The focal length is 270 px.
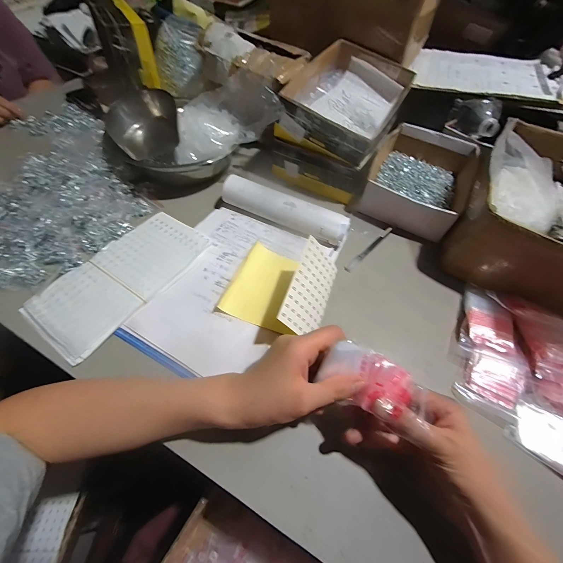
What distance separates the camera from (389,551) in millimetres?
264

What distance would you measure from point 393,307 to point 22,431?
44.6 cm

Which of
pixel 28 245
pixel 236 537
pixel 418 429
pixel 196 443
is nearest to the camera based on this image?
pixel 418 429

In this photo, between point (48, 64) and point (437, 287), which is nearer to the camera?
point (437, 287)

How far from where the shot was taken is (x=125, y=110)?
1.712 ft

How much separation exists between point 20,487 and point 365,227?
52.0cm

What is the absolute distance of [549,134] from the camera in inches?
19.48

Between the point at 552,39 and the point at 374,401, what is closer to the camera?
the point at 374,401

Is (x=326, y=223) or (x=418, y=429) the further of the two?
(x=326, y=223)

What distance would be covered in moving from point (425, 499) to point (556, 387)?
0.224 metres

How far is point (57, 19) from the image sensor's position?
85.7cm

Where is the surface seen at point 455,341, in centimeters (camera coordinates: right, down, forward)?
(23.6, 8.2, 36.8)

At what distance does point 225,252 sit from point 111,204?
8.58 inches

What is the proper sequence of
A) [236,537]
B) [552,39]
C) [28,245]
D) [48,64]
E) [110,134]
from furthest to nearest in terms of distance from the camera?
[48,64], [552,39], [110,134], [28,245], [236,537]

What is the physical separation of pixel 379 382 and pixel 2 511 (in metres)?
0.313

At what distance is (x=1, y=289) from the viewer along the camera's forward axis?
14.84 inches

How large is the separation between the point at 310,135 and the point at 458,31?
69.9cm

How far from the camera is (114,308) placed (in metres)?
0.358

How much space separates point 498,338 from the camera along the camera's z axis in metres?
0.350

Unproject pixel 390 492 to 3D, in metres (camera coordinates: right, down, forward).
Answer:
(0.117, 0.226, 0.290)

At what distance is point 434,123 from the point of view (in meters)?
0.612

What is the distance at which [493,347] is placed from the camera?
35.0 cm

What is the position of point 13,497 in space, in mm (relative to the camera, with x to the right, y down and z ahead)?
(-210, 169, 212)
